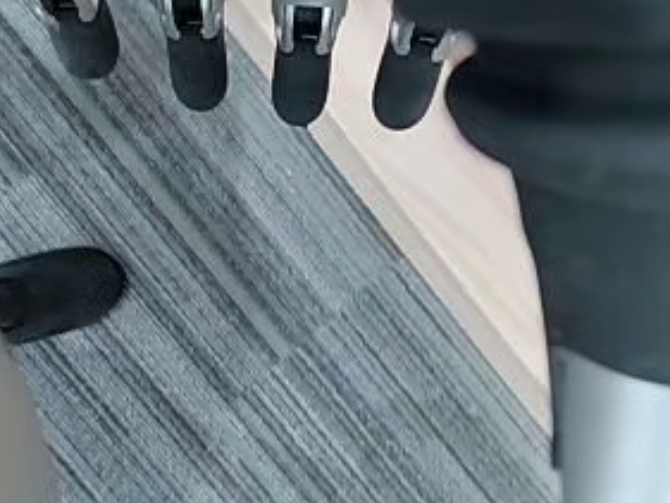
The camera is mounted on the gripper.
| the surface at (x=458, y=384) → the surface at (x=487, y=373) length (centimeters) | 3.0 |
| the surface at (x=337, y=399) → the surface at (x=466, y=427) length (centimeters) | 12.3 |
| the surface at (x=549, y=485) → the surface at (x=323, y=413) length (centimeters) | 22.4 |
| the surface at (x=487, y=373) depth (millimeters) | 698 |
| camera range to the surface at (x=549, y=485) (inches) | 27.7 |
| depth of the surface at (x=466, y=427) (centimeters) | 68.7 |
